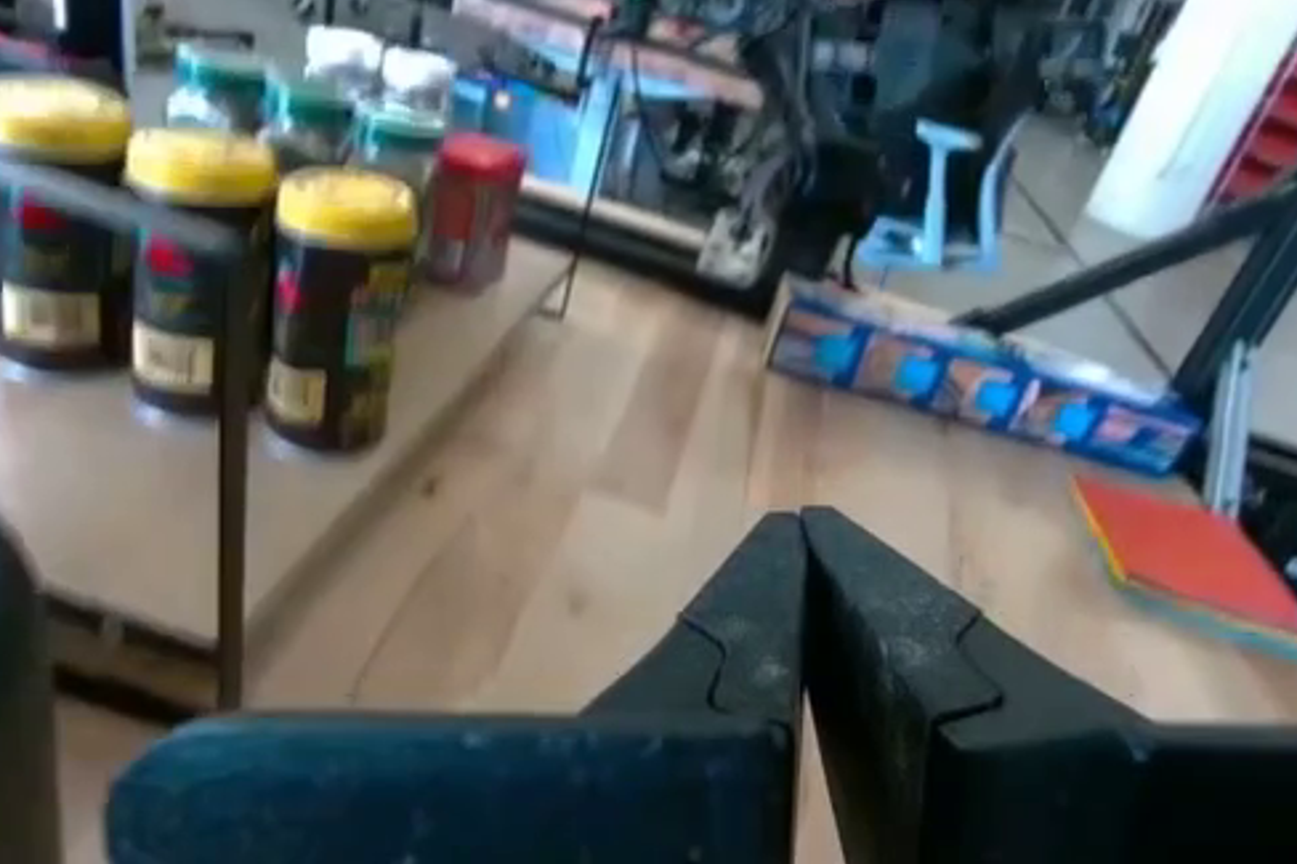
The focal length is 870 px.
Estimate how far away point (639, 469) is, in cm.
50.2
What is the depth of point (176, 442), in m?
0.344
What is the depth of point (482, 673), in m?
0.345
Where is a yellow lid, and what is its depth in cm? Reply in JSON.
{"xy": [57, 118], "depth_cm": 30.6}
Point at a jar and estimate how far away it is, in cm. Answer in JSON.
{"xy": [216, 97], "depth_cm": 41.7}
